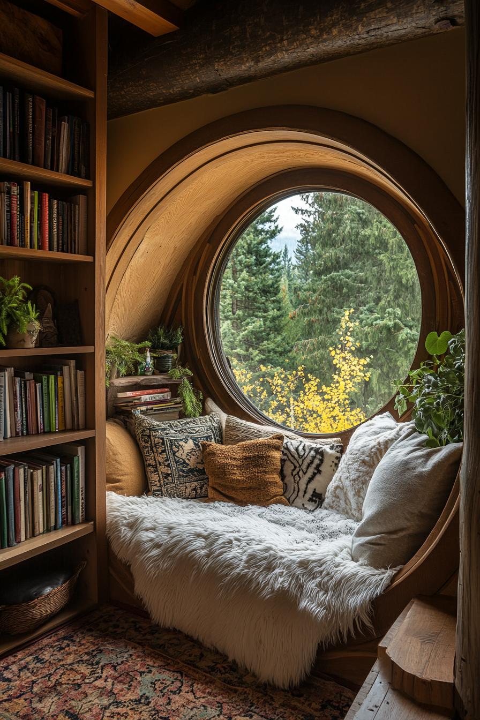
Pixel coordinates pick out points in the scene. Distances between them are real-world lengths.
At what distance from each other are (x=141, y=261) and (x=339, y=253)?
46.1 inches

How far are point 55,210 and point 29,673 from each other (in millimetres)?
1871

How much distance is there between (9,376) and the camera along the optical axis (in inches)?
86.1

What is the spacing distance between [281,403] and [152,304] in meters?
1.05

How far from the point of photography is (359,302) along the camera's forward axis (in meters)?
3.02

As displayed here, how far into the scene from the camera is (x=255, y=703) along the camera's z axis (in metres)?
1.82

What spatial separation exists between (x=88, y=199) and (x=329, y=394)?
1.70m

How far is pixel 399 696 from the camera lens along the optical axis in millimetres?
1343

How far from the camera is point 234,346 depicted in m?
3.47

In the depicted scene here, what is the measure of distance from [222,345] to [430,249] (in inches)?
56.6

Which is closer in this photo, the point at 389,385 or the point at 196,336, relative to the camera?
the point at 389,385

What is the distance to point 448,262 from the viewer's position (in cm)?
241

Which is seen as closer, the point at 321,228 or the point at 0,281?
the point at 0,281

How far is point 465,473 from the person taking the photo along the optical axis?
1268 millimetres

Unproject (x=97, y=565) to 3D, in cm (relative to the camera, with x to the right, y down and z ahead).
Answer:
(-67, 96, 247)

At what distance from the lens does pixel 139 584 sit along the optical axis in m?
2.31

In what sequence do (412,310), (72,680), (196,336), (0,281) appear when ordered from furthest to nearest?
1. (196,336)
2. (412,310)
3. (0,281)
4. (72,680)

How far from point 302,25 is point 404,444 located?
65.3 inches

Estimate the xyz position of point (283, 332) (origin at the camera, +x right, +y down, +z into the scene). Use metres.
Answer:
(0.27, -0.17, 3.32)

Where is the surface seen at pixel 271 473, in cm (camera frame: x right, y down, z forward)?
(16, 58, 268)

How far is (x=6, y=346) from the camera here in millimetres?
2215

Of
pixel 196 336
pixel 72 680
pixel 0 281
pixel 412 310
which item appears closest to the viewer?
pixel 72 680

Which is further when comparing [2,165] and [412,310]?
[412,310]
